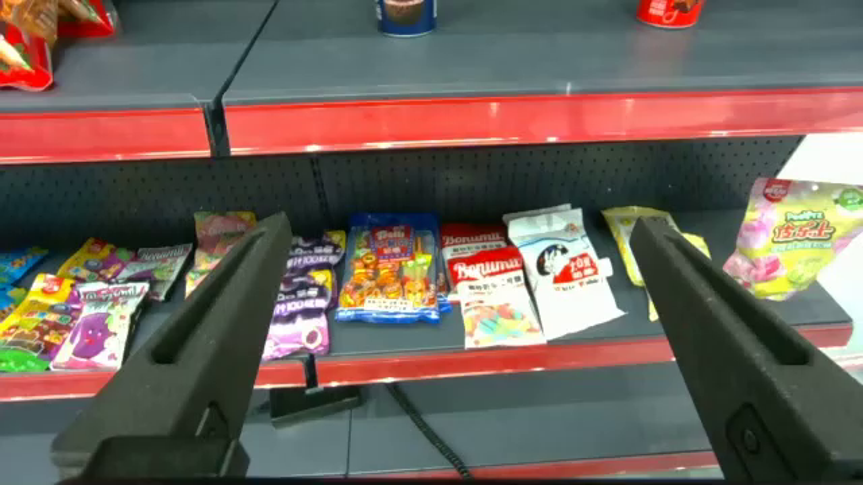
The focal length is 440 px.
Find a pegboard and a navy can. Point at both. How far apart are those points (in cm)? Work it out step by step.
Pegboard: at (472, 183), depth ≈ 81.0 cm
Navy can: at (406, 24), depth ≈ 46.2 cm
Offset in the image plane ≈ 15.4 cm
Depth offset = 81.0 − 46.2 = 34.8 cm
Straight-line distance = √(offset in the image plane² + depth offset²) = √(15.4² + 34.8²) = 38.1 cm
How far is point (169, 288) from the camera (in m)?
0.756
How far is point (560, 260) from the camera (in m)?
0.730
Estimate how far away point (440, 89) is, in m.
0.370
